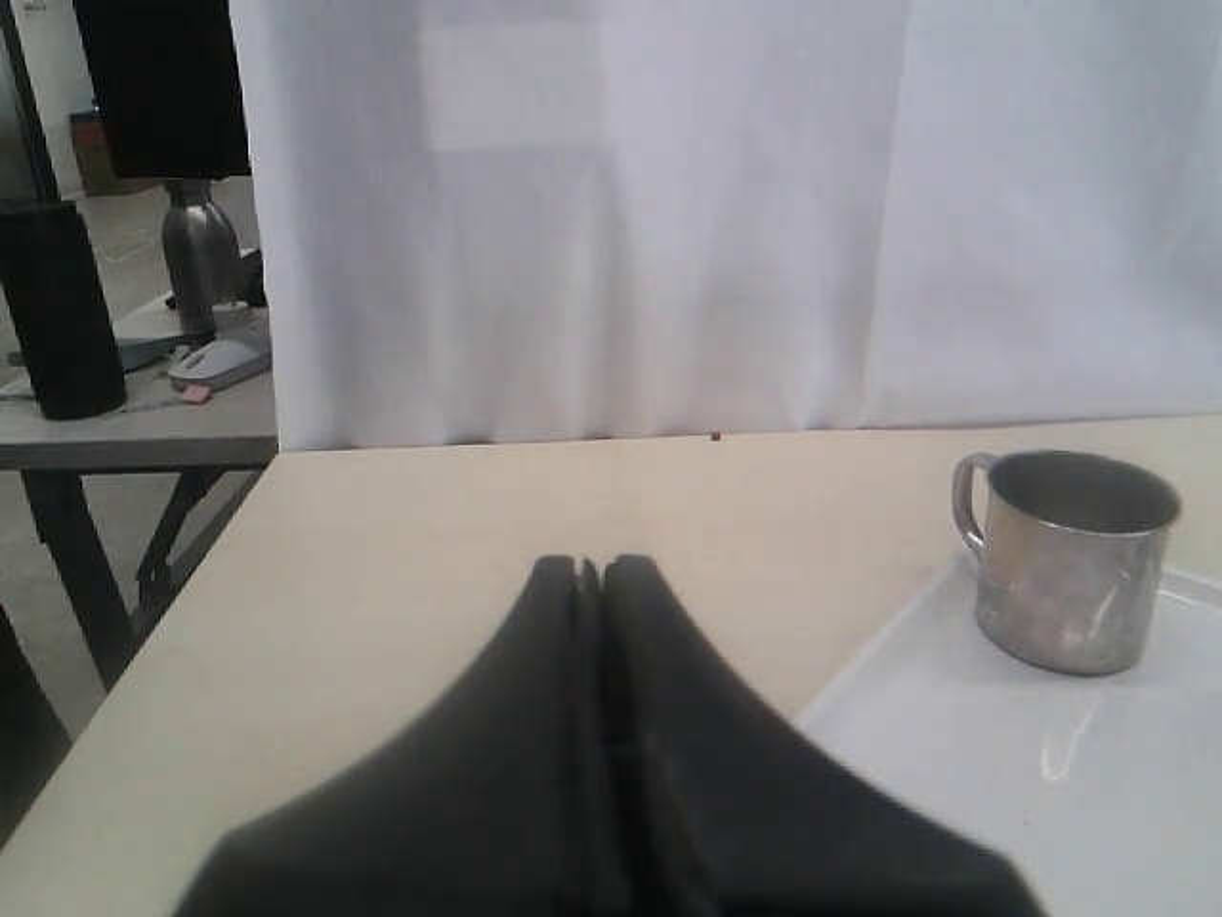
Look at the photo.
I need the width of the tray mug at (1066, 566). I need it in cm.
Answer:
Around 9.6 cm
farther from camera: the tray mug at (1066, 566) or the table at (438, 516)?
Answer:
The table
